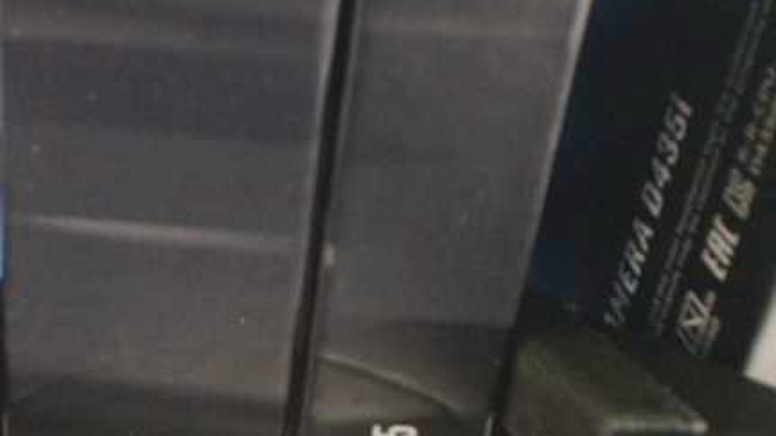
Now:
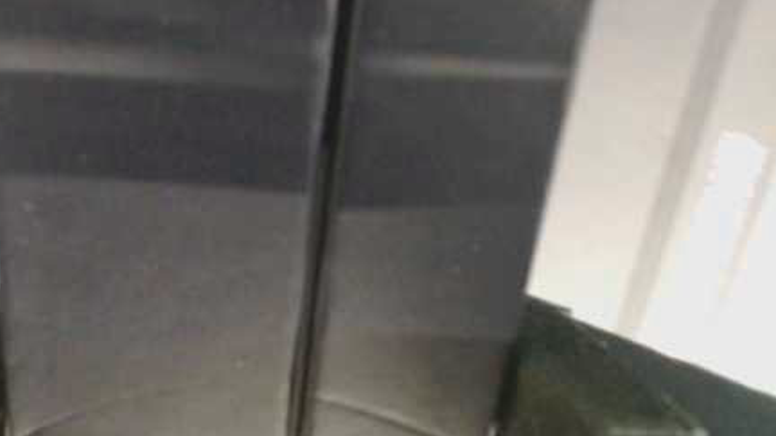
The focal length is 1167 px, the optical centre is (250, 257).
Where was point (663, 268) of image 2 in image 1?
out of view
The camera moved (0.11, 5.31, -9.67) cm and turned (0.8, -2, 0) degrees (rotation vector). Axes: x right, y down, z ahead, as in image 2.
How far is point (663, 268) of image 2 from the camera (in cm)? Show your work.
Same point in image 1: out of view, so can't triangulate
Depth ~ 22.8 cm
